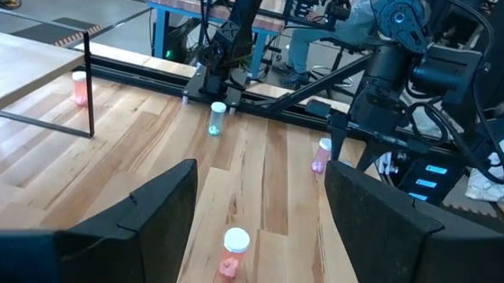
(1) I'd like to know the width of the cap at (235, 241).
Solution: 2.6cm.
